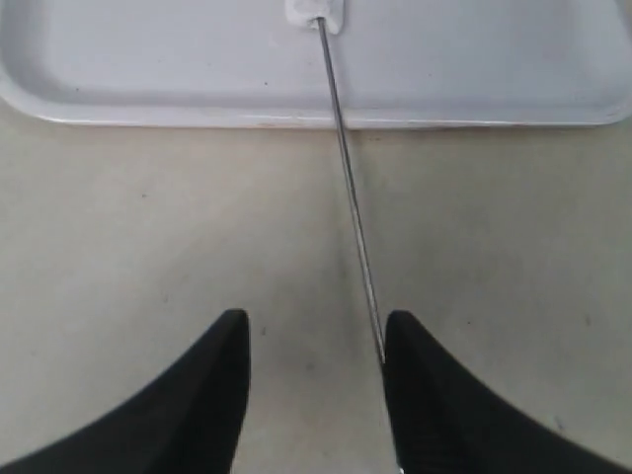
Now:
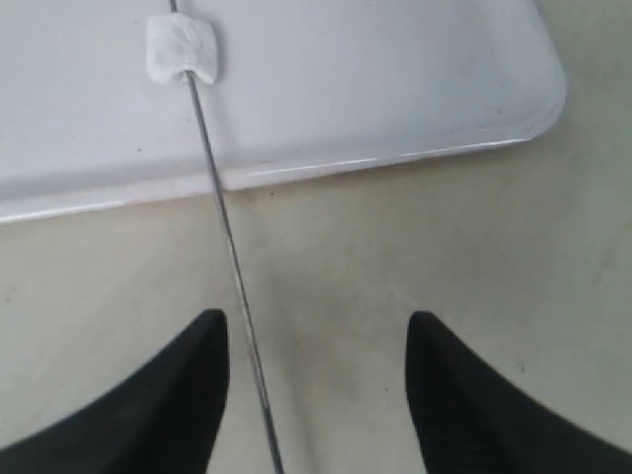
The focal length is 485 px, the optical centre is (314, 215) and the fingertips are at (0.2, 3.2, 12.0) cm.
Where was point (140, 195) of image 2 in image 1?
[270, 120]
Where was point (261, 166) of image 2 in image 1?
[373, 111]
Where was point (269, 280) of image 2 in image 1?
[372, 215]
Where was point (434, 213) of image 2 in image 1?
[519, 179]
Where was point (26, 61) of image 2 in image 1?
out of view
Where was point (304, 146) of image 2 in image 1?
[410, 101]
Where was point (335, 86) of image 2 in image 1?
[439, 52]
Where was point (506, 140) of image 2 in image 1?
[590, 122]
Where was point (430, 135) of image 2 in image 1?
[519, 109]
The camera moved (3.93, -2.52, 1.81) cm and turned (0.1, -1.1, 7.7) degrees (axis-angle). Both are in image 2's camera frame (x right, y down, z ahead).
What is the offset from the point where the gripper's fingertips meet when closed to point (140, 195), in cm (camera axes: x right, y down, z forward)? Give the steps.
Same point in image 1: (270, 120)
Lens distortion: small
Corrected for the turn = (270, 120) rotated by (-0.1, 1.1, -7.7) degrees = (267, 127)
Parallax in x = 267 - 140 = 127 px
Pixels from centre = 267 - 314 = -47 px
Depth = (focal length × move right - pixels from centre × move ahead) / parallax = (485 × 3.93 - (-47) × 1.81) / 127 = (1906.05 - (-85.07)) / 127 = 1991.12 / 127 = 15.7 cm
Right of the camera = (x - centre x) × depth / focal length = (140 - 314) × 15.7 / 485 = -5.6 cm
Down from the camera = (y - centre y) × depth / focal length = (195 - 215) × 15.7 / 485 = -0.6 cm
From the fingertips = (right, down, depth) - fingertips = (-5.6, -0.6, 15.7) - (0.2, 3.2, 12.0) = (-5.8, -3.8, 3.7) cm
Between the fingers? no
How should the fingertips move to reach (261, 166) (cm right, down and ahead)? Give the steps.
Same point in image 1: (373, 111)
Lens distortion: small
Corrected for the turn = (373, 111) rotated by (-0.1, 1.1, -7.7) degrees = (368, 104)
Parallax in x = 368 - 261 = 107 px
Pixels from centre = 368 - 314 = 54 px
Depth = (focal length × move right - pixels from centre × move ahead) / parallax = (485 × 3.93 - 54 × 1.81) / 107 = (1906.05 - 97.74) / 107 = 1808.31 / 107 = 16.9 cm
Right of the camera = (x - centre x) × depth / focal length = (261 - 314) × 16.9 / 485 = -1.8 cm
Down from the camera = (y - centre y) × depth / focal length = (166 - 215) × 16.9 / 485 = -1.7 cm
From the fingertips = (right, down, depth) - fingertips = (-1.8, -1.7, 16.9) - (0.2, 3.2, 12.0) = (-2.0, -4.9, 4.9) cm
Between the fingers? no
